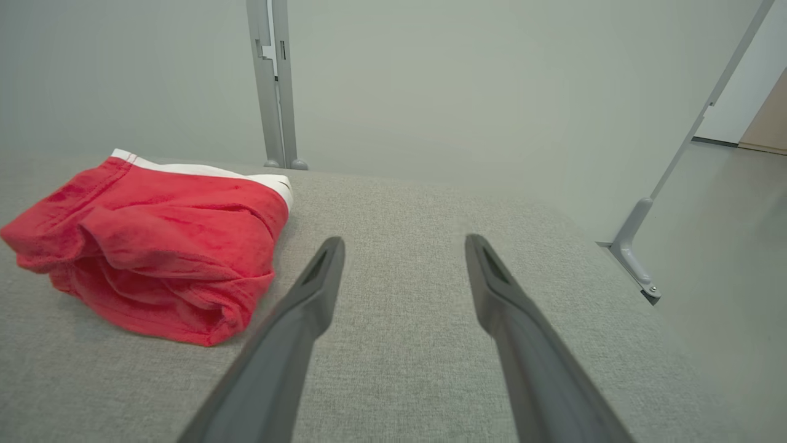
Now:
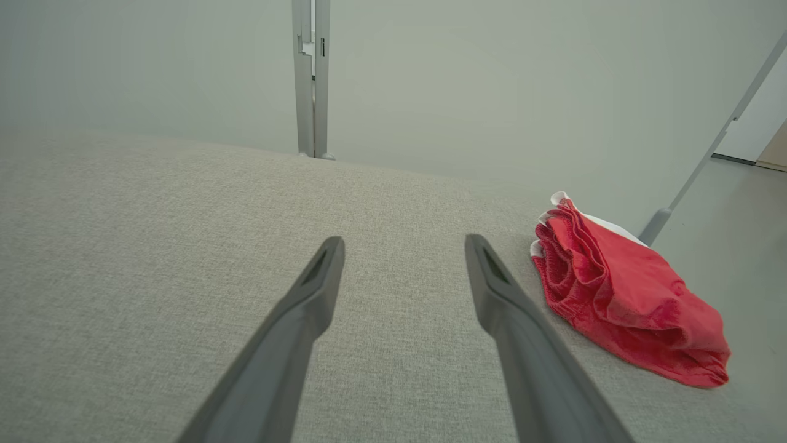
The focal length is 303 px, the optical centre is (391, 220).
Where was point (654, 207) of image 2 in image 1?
[634, 198]
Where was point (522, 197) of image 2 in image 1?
[490, 199]
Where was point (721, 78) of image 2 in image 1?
[695, 63]
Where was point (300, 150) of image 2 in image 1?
[269, 158]
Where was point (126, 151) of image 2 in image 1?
[65, 173]
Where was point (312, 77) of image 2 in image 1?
[275, 79]
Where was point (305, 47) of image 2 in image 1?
[264, 50]
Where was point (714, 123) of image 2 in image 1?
[690, 110]
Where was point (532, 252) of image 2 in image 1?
hidden
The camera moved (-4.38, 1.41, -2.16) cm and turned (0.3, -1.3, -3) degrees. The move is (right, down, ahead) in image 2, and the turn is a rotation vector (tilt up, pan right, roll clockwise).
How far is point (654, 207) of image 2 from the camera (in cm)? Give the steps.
In image 1: (634, 198)
Lens distortion: too large to triangulate
Depth ≈ 82.8 cm
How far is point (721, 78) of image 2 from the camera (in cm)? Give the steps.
In image 1: (695, 63)
Lens distortion: too large to triangulate
Depth ≈ 63.9 cm
